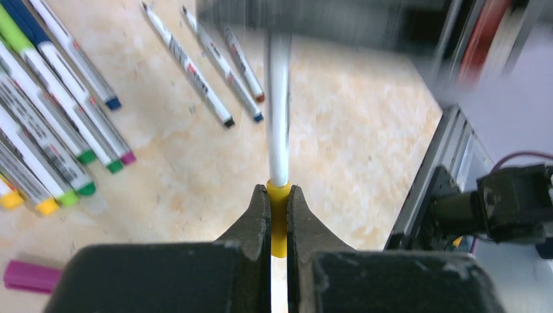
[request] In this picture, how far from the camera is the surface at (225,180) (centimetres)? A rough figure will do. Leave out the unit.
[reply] 25
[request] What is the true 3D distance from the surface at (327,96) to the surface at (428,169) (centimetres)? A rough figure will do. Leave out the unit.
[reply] 23
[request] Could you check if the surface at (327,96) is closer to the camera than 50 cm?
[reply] Yes.
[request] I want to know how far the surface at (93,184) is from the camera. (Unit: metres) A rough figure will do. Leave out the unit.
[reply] 0.19
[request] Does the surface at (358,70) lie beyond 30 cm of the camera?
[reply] Yes.
